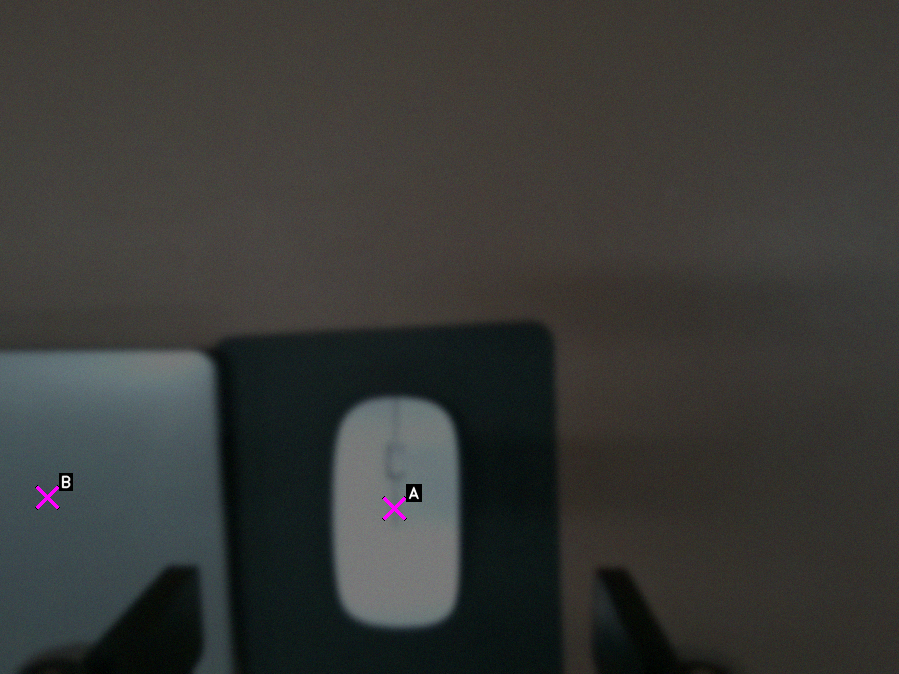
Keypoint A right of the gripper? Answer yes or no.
no
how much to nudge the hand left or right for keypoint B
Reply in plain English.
My estimate is 17.8 cm left.
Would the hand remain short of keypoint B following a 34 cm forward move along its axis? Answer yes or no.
no
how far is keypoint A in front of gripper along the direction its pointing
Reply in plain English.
14.0 cm forward.
